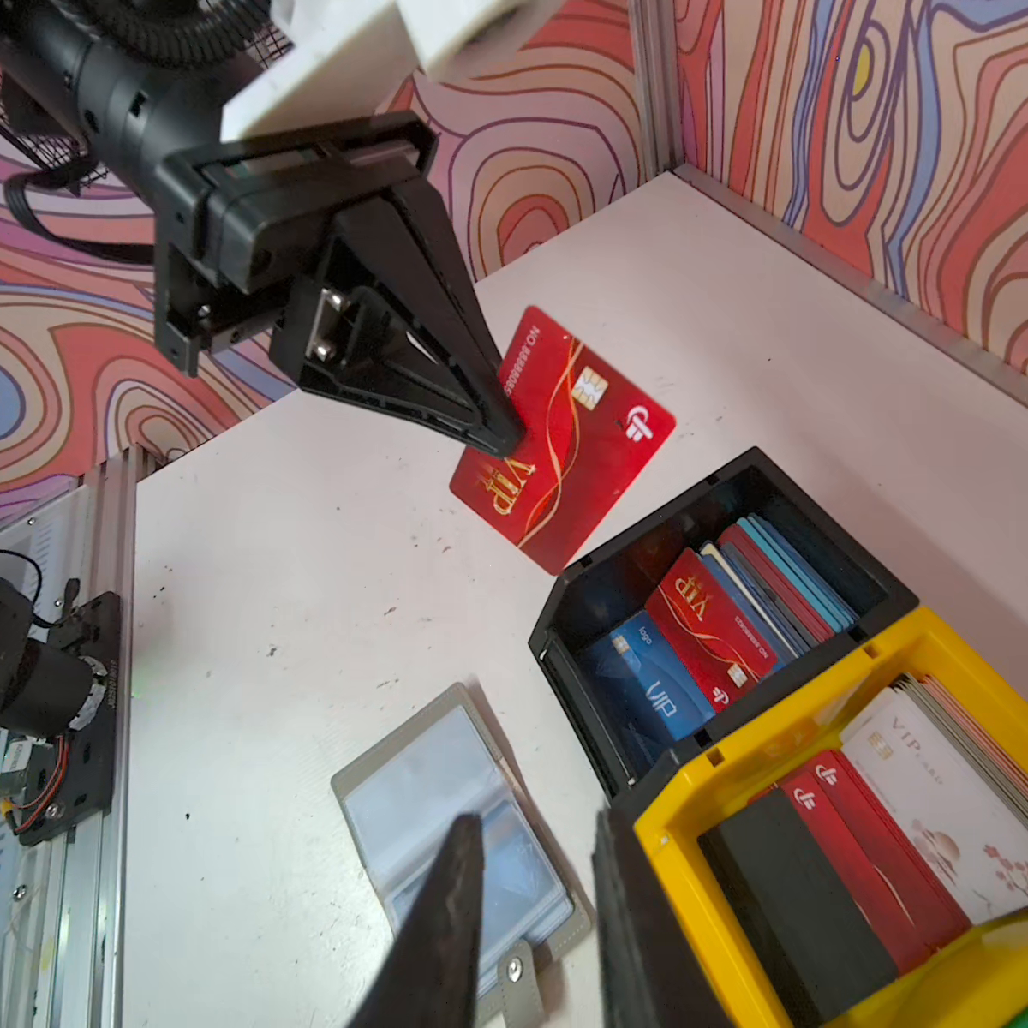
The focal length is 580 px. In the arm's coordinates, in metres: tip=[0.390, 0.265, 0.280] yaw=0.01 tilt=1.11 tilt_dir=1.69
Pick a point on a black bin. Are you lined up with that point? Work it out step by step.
Black bin: pixel (827, 531)
Where the gripper would land, going straight down: (657, 932)
Offset right in the picture ≈ 0.117 m
Offset up in the picture ≈ 0.166 m
Picture right, in the arm's axes = (cos(yaw), sin(yaw)) = (cos(0.01), sin(0.01)) = (1.000, 0.010)
Picture up, in the arm's axes = (-sin(yaw), cos(yaw)) = (-0.010, 1.000)
Move = offset right × picture right + offset up × picture up = 0.117 × (1.000, 0.010) + 0.166 × (-0.010, 1.000) = (0.115, 0.167) m
Target = tip + move = (0.390, 0.265) + (0.115, 0.167) = (0.505, 0.432) m
Length of the move = √(0.115² + 0.167²) = 0.203 m
Lined up (within 0.02 m)? 0.203 ≥ 0.02, so no
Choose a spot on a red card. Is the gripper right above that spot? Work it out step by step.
Red card: pixel (576, 445)
Where the gripper would land, going straight down: (657, 932)
Offset right in the picture ≈ 0.001 m
Offset up in the picture ≈ 0.115 m
Picture right, in the arm's axes = (cos(yaw), sin(yaw)) = (cos(0.01), sin(0.01)) = (1.000, 0.010)
Picture up, in the arm's axes = (-sin(yaw), cos(yaw)) = (-0.010, 1.000)
Move = offset right × picture right + offset up × picture up = 0.001 × (1.000, 0.010) + 0.115 × (-0.010, 1.000) = (0.000, 0.115) m
Target = tip + move = (0.390, 0.265) + (0.000, 0.115) = (0.390, 0.380) m
Length of the move = √(0.000² + 0.115²) = 0.115 m
Lined up (within 0.02 m)? 0.115 ≥ 0.02, so no
